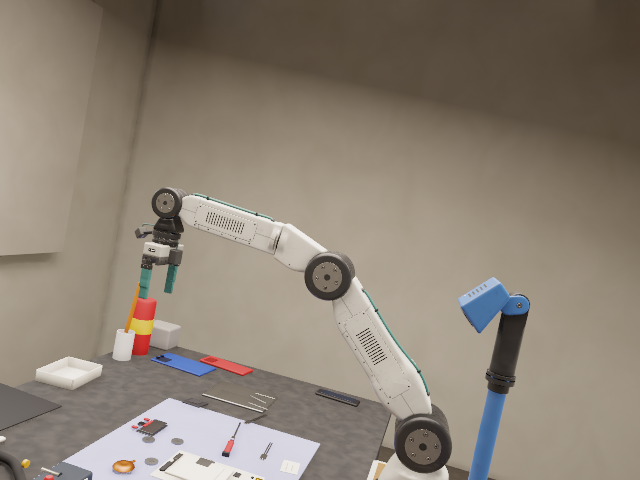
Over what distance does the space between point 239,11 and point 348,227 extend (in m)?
1.70

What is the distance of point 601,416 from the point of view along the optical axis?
130.63 inches

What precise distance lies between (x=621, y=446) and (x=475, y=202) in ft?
5.62

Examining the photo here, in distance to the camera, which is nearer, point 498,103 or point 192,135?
point 498,103

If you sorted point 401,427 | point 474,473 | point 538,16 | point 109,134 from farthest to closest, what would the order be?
1. point 109,134
2. point 538,16
3. point 401,427
4. point 474,473

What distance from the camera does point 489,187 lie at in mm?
3446

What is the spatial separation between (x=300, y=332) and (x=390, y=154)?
1.35 meters

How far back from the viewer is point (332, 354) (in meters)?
3.71

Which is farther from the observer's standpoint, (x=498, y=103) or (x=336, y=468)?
(x=498, y=103)

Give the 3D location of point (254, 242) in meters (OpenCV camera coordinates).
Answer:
(-0.155, 0.006, 1.291)

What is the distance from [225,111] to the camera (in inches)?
151.83

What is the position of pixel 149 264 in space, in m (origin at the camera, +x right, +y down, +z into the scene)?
(-0.405, 0.058, 1.294)

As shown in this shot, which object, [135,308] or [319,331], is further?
[319,331]

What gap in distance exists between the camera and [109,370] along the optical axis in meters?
2.04

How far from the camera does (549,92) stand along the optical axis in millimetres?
3352

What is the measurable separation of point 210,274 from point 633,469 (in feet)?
9.74

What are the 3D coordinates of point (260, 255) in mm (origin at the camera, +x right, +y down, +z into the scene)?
(-416, 108, 3816)

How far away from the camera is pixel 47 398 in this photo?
171.2 centimetres

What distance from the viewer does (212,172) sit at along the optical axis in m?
3.89

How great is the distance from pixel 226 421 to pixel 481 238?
2226 mm

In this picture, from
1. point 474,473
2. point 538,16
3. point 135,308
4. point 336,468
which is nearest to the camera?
point 474,473

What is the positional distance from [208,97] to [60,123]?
108.1cm

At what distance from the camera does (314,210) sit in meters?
3.72
